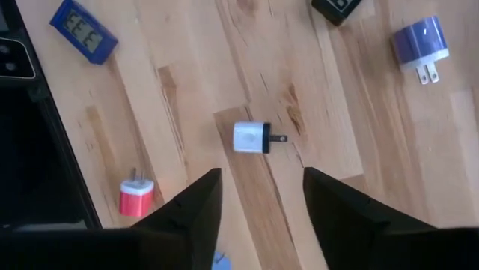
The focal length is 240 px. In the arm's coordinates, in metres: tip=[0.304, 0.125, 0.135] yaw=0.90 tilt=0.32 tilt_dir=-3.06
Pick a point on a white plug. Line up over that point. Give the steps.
White plug: pixel (252, 139)
Where the gripper would land: (285, 136)
Gap right in the image: about -0.029 m
Gap up in the image: about 0.000 m
Image right, in the arm's axes = (cos(yaw), sin(yaw)) = (cos(0.90), sin(0.90)) = (0.622, 0.783)
Image up, in the arm's axes = (-sin(yaw), cos(yaw)) = (-0.783, 0.622)
Move = gap right * image right + gap up * image up = -0.029 * (0.622, 0.783) + 0.000 * (-0.783, 0.622) = (-0.018, -0.023) m
Target = tip + move = (0.304, 0.125) + (-0.018, -0.023) = (0.286, 0.102) m
Distance to move = sqrt((-0.018)^2 + (-0.023)^2) = 0.029 m
Lined up before the move (within 0.02 m)? 0.029 >= 0.02, so no
